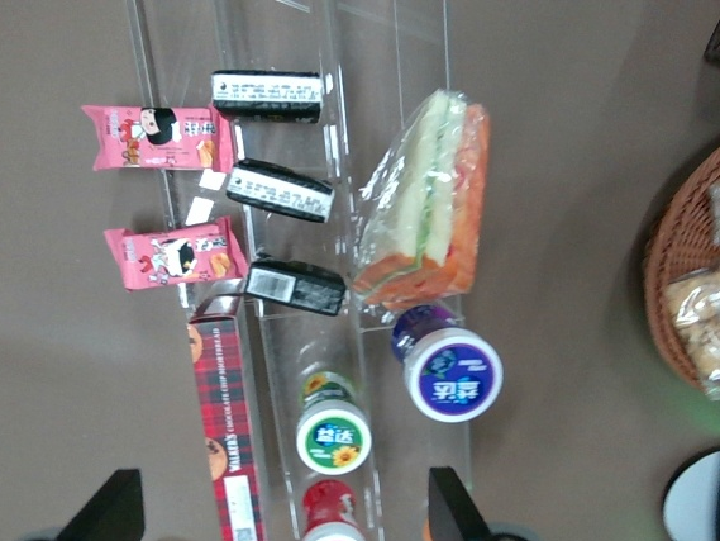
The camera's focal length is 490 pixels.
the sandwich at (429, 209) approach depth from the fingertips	114 millimetres.
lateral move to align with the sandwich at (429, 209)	66 millimetres to the right.
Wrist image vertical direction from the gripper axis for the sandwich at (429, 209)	Up.
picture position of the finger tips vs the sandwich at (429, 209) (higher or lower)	Lower.
